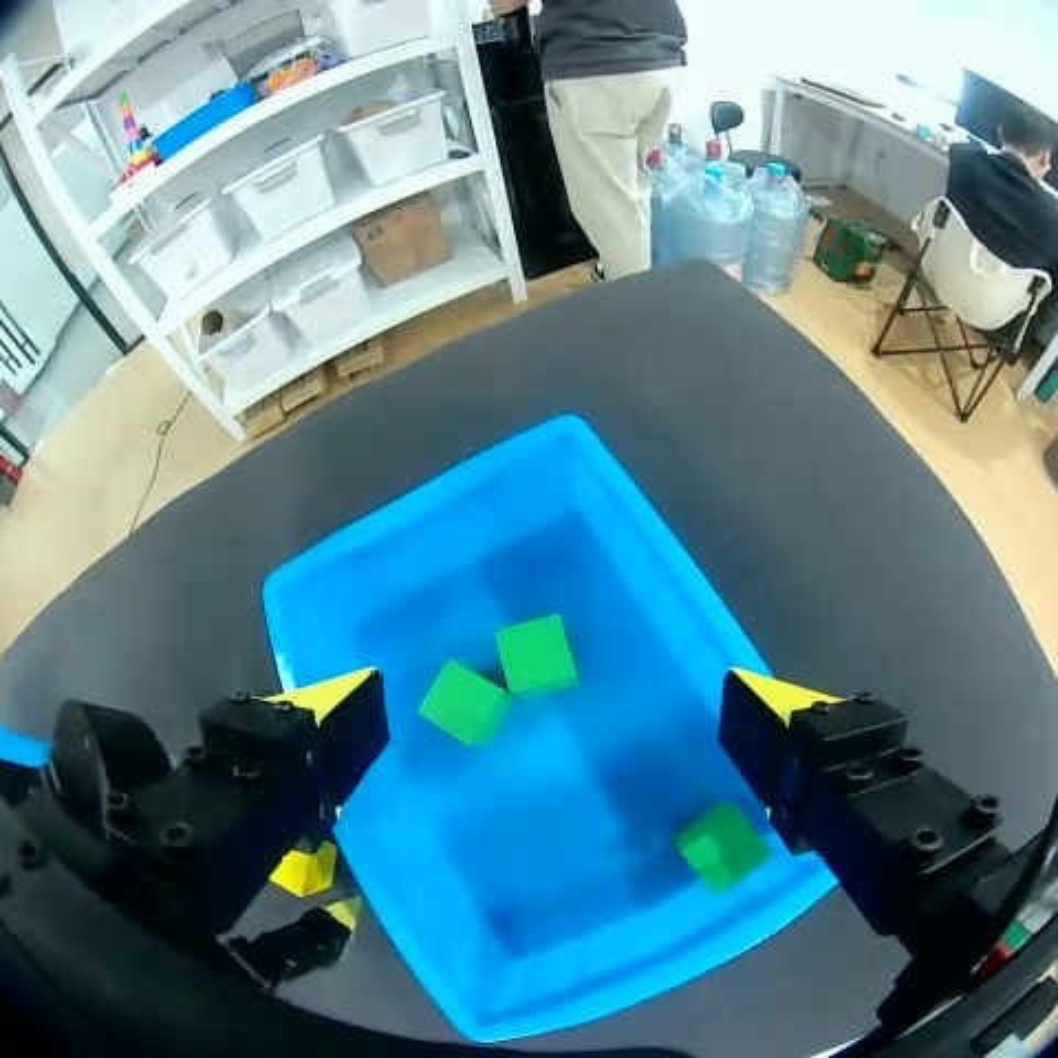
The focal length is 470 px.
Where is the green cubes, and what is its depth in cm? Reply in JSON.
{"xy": [536, 653], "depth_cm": 19.5}
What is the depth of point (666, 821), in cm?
18.0
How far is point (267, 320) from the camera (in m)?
1.05
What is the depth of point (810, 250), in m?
1.52
